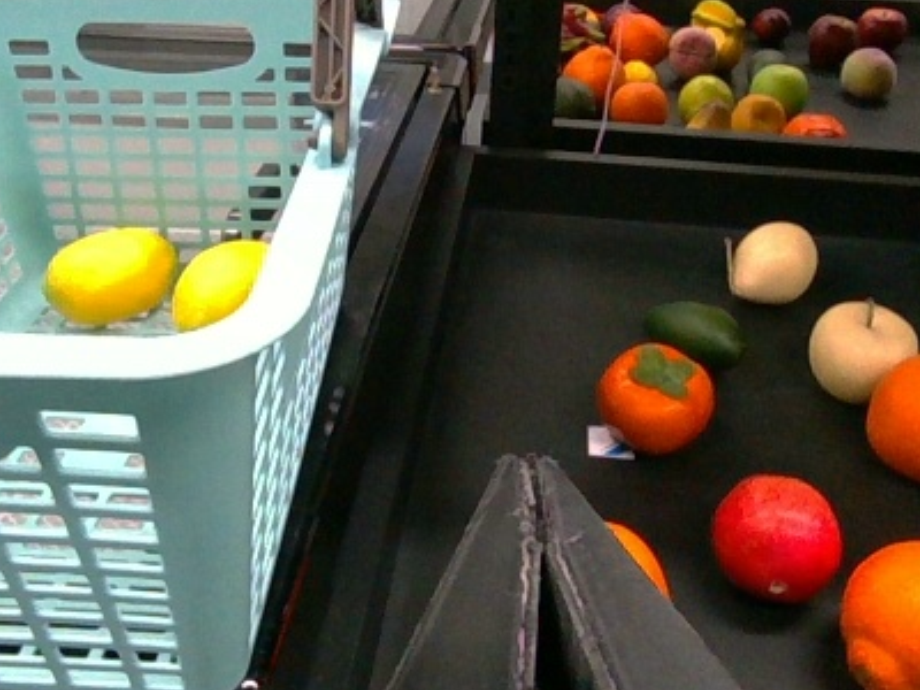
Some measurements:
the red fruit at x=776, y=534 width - 3 in
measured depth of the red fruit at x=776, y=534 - 22 in
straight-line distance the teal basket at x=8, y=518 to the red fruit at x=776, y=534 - 17 in
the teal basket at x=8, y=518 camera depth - 11 in
